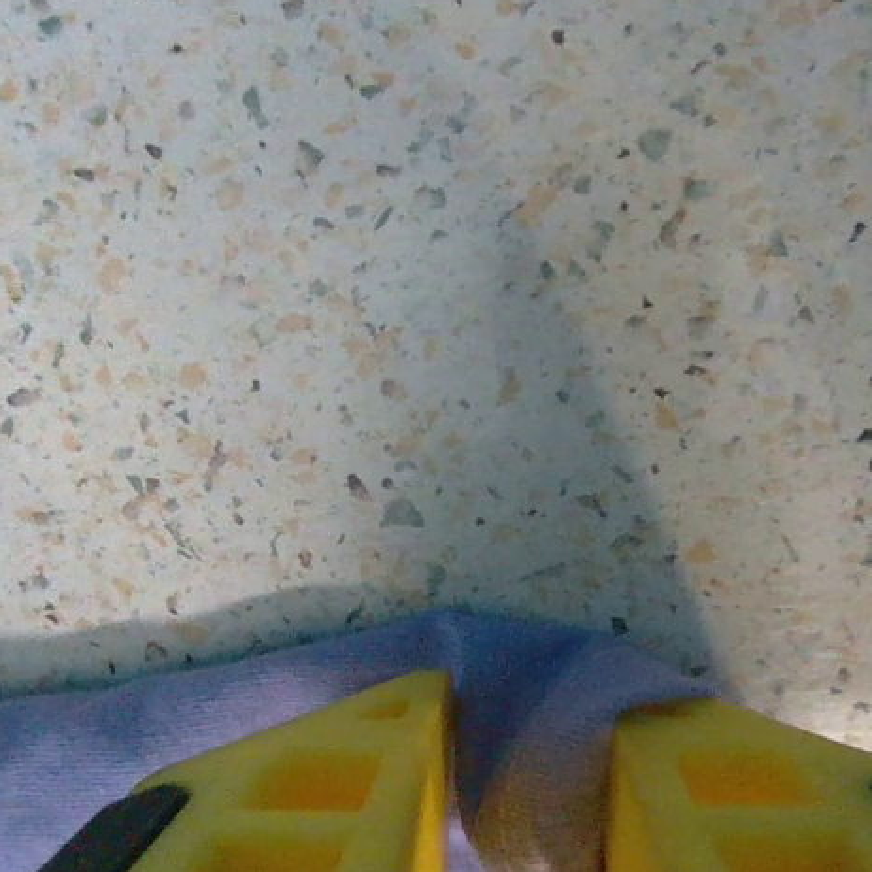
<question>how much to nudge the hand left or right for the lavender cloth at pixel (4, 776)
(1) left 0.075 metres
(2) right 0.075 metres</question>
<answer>(1) left 0.075 metres</answer>
